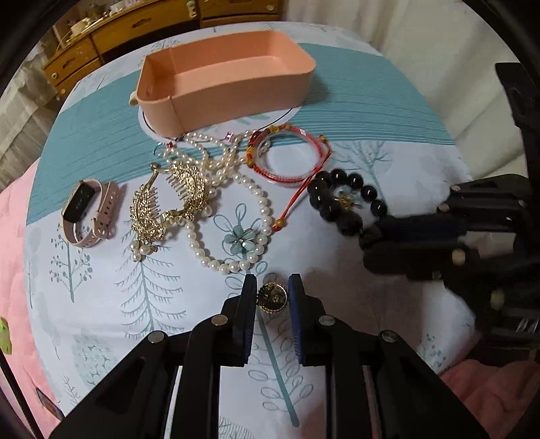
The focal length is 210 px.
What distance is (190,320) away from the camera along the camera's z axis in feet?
0.439

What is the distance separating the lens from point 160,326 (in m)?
0.130

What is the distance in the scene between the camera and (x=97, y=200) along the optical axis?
0.153 meters

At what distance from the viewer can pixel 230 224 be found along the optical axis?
0.154 m

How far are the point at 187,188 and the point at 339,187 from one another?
4.94 inches

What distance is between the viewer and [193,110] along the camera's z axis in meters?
0.151

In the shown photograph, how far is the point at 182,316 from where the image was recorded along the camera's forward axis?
0.134 m

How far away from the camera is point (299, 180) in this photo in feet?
0.537

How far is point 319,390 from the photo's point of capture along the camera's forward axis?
0.405 feet

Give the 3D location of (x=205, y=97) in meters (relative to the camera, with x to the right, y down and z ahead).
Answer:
(-0.053, -0.110, 0.144)

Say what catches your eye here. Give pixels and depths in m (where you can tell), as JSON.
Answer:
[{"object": "cloth", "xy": [101, 276], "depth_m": 0.135}, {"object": "cream curtain", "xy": [422, 44]}, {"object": "round table", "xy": [388, 111], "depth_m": 0.204}]

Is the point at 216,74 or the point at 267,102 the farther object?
the point at 216,74

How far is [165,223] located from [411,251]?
0.518 ft

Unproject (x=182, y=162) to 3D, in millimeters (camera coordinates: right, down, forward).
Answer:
(-75, -57, 162)

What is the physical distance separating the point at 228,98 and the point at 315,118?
0.090m

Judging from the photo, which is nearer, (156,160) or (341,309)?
(341,309)

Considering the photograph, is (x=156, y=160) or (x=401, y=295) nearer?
(x=401, y=295)

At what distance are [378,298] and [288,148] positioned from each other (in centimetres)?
14.9
